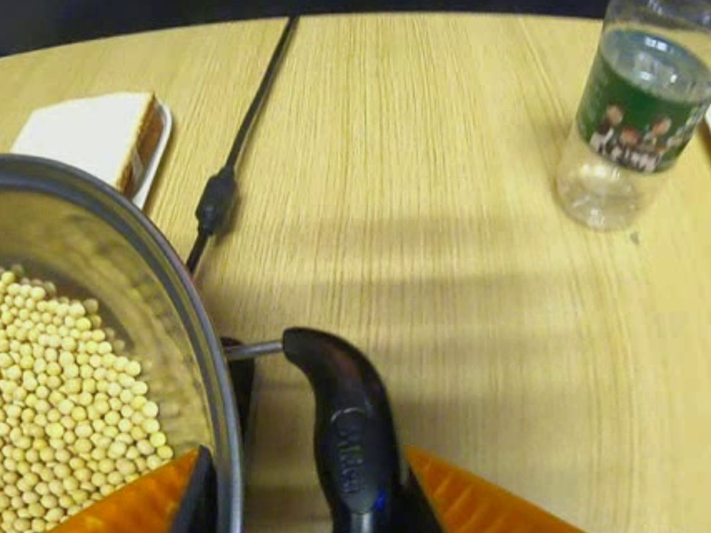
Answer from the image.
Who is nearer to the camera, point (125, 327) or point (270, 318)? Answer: Point (125, 327)
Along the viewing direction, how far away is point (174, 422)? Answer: 17.3 centimeters
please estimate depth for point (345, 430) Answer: 11.9 centimeters
